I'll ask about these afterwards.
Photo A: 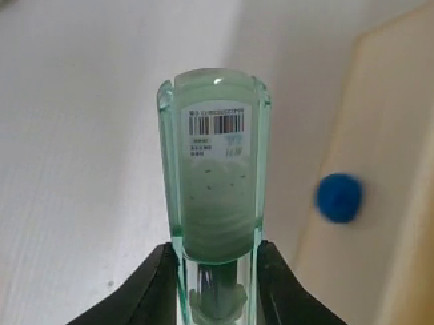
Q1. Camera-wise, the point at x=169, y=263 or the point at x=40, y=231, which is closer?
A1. The point at x=169, y=263

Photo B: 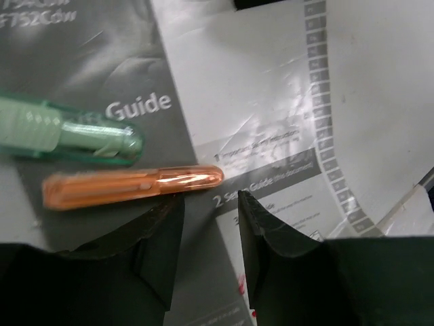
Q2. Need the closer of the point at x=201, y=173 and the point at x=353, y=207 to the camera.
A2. The point at x=201, y=173

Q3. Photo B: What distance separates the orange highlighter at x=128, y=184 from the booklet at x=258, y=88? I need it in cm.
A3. 11.1 centimetres

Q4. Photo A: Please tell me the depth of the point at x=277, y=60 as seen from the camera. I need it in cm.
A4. 31.0 centimetres

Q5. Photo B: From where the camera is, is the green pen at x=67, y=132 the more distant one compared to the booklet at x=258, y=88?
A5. No

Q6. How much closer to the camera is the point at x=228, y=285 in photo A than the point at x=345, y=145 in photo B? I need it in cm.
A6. 7.5 centimetres

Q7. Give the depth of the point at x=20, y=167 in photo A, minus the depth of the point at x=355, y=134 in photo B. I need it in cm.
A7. 5.4 centimetres

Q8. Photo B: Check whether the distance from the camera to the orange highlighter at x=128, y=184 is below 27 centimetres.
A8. Yes

